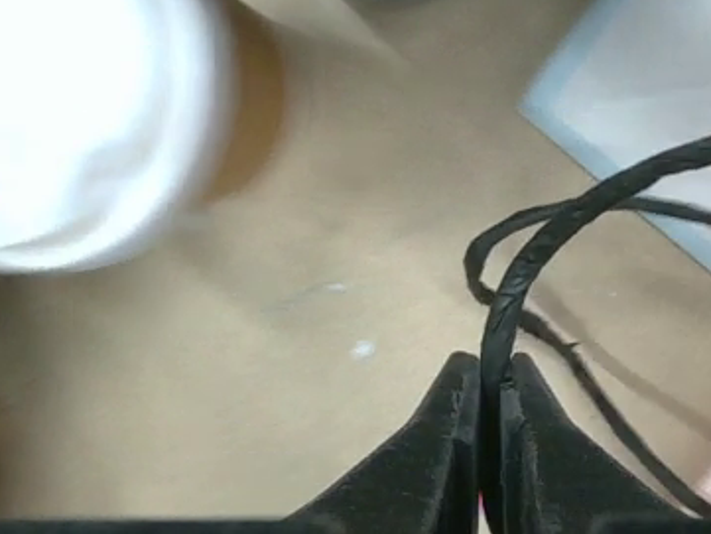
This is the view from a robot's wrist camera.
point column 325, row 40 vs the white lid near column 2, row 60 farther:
point column 325, row 40
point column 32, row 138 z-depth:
7 in
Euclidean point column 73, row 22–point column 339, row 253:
5 in
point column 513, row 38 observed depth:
10 in
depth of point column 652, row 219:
10 in
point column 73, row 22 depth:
7 in
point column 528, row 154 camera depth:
10 in
